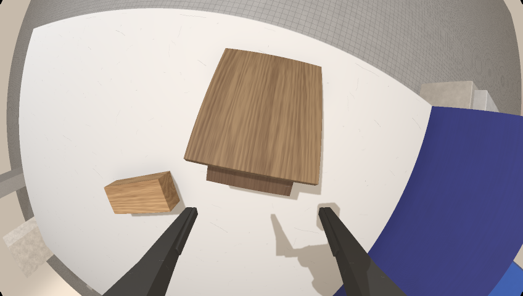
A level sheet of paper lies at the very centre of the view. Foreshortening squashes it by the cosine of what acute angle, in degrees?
12
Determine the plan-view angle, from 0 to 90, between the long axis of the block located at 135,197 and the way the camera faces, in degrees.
75
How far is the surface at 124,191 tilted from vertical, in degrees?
90
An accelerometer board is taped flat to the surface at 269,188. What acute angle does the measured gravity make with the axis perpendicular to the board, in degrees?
0
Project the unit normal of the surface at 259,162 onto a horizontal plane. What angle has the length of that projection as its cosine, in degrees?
58
